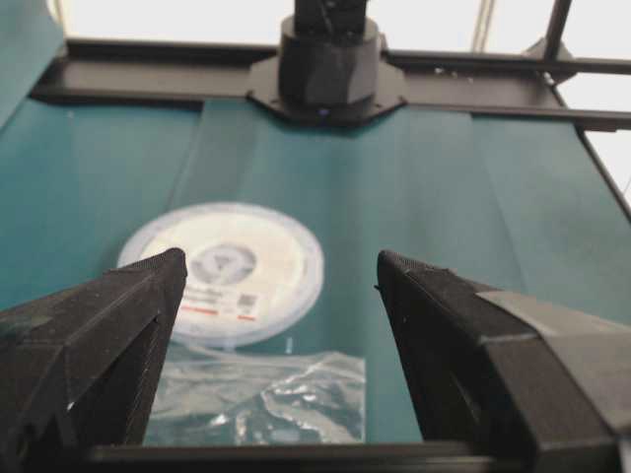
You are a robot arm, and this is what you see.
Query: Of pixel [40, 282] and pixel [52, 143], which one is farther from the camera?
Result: pixel [52, 143]
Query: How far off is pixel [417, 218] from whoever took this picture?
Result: 56 cm
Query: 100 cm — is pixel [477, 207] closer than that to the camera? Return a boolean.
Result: true
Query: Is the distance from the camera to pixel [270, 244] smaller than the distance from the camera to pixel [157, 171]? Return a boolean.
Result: true
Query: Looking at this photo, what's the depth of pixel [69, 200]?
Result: 56 cm
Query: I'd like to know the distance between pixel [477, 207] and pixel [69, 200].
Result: 37 cm
